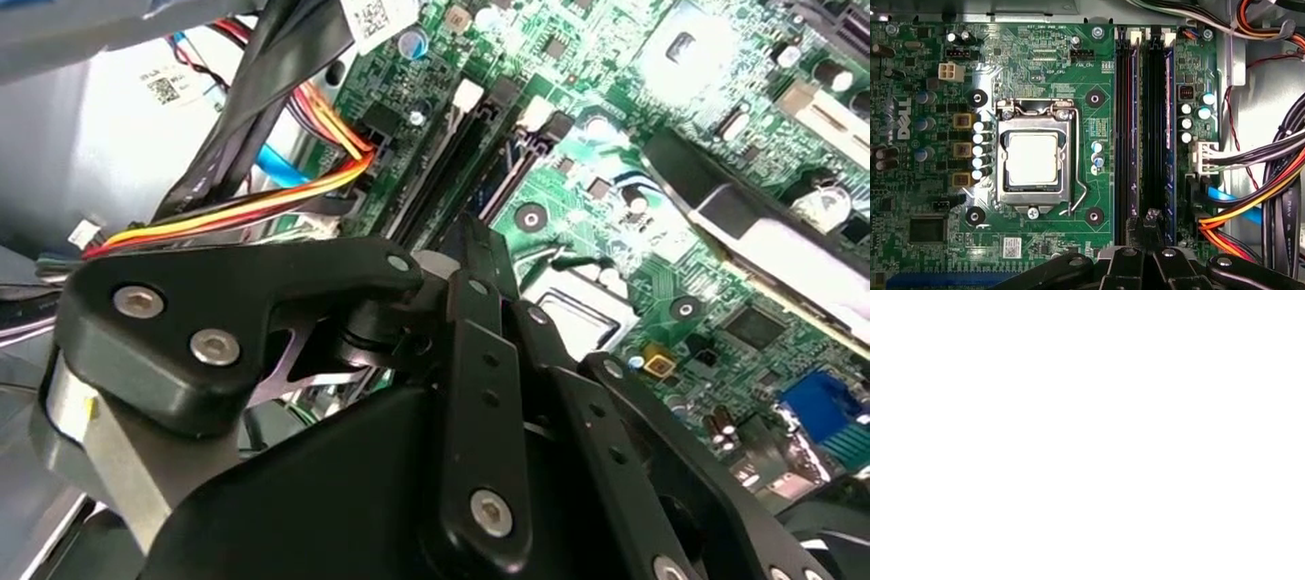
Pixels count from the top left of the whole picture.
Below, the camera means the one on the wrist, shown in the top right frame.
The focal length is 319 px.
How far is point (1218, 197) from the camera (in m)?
0.18
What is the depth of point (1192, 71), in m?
0.21
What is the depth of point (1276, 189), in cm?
15.6
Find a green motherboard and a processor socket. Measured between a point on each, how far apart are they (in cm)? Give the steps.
Green motherboard: pixel (1028, 63), depth ≈ 20.7 cm
Processor socket: pixel (1032, 159), depth ≈ 19.8 cm
Gap in the image plane ≈ 6.2 cm
Depth gap = 20.7 - 19.8 = 0.9 cm
Total distance = sqrt(gap in the image plane^2 + depth gap^2) = sqrt(6.2^2 + 0.9^2) = 6.3 cm
